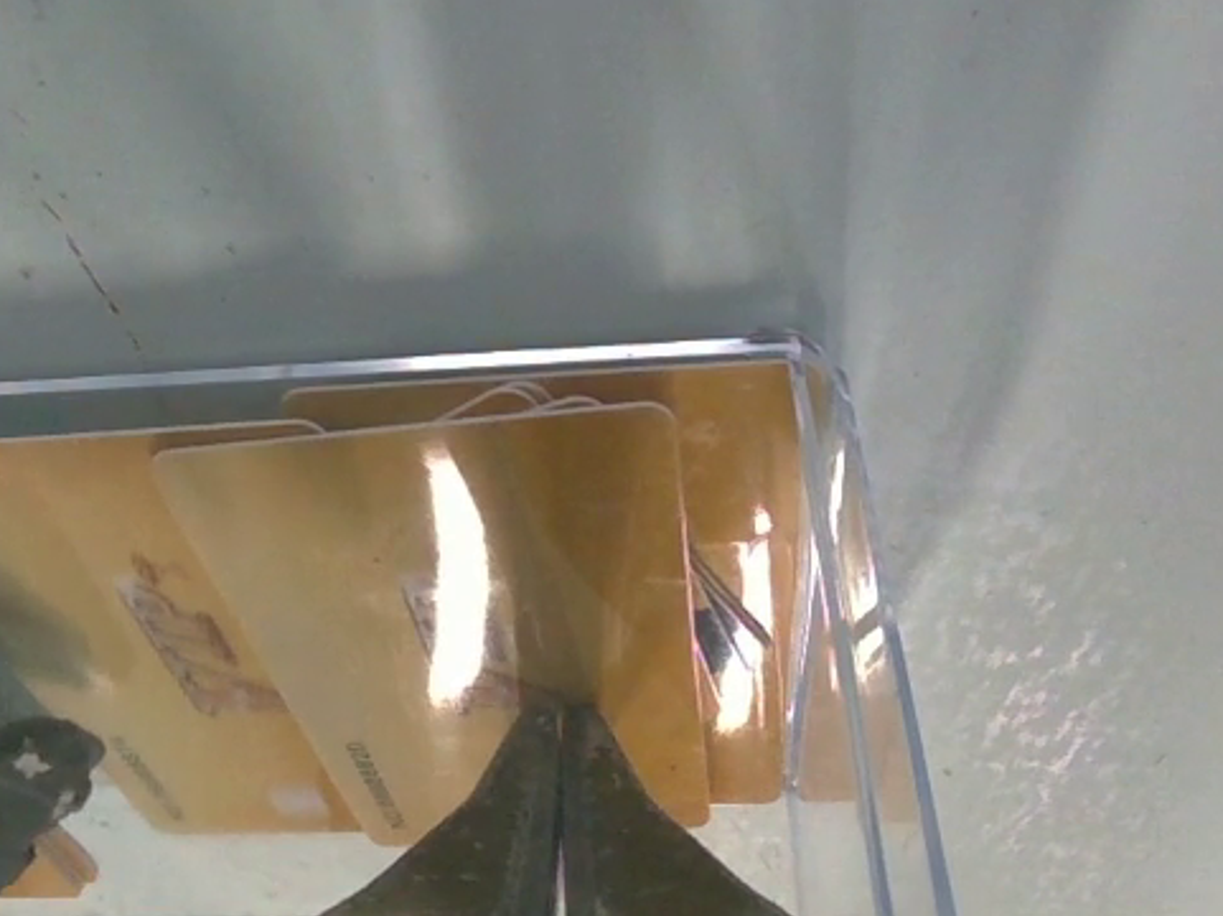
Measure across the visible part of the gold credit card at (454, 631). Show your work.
Actual size: about 5.4 cm
Opposite edges: (259, 649), (687, 611)
Size in the image = sqrt((687 - 259)^2 + (649 - 611)^2) = 430 px
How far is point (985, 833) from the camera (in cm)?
18.3
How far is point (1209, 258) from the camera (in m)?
0.098
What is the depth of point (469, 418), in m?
0.112
